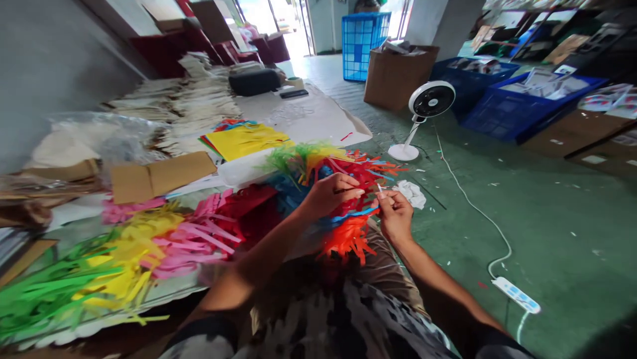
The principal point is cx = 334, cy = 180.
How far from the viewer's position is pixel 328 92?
253.9cm

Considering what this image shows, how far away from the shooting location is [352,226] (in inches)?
12.30

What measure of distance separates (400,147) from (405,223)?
1.540 metres

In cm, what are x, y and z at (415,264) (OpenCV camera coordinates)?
(15.0, 20.7, 29.0)

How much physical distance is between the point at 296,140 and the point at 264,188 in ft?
0.951

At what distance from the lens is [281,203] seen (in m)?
0.405

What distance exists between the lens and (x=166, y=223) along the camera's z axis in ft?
1.215

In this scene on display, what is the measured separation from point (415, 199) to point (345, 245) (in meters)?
0.227

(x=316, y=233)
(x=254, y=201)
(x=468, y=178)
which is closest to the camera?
(x=316, y=233)

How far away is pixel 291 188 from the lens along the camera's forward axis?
41.4cm

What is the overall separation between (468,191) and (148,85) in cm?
239.8

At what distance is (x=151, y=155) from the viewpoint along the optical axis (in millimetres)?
535

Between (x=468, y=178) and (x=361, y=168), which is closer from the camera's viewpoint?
(x=361, y=168)

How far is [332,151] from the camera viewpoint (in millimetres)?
448

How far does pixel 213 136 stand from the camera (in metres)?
0.467

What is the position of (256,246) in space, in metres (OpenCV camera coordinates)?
(-0.125, 0.141, 0.251)

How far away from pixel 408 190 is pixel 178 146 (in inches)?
30.02

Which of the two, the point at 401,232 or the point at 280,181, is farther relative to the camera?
the point at 280,181

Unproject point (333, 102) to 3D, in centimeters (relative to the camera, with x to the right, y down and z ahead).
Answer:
(-0.7, -53.0, 80.7)

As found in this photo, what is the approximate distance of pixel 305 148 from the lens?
0.419 meters

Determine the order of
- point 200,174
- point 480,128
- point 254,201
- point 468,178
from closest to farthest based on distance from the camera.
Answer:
point 254,201 → point 200,174 → point 468,178 → point 480,128

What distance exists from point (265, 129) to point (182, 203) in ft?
1.389
